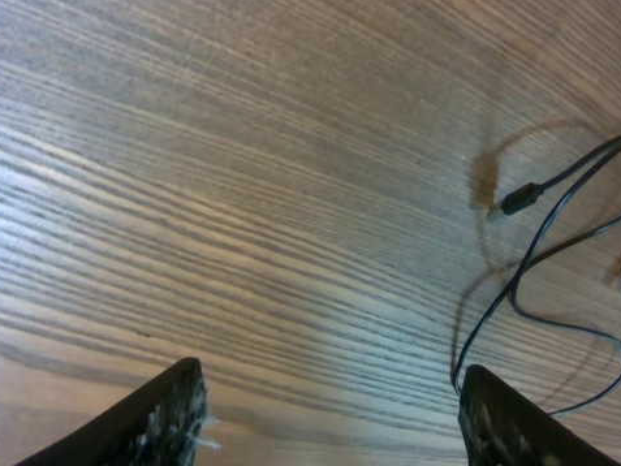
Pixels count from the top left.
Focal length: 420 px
Right now, the small plug near (524,197) is 0.163 meters from the gripper tips.
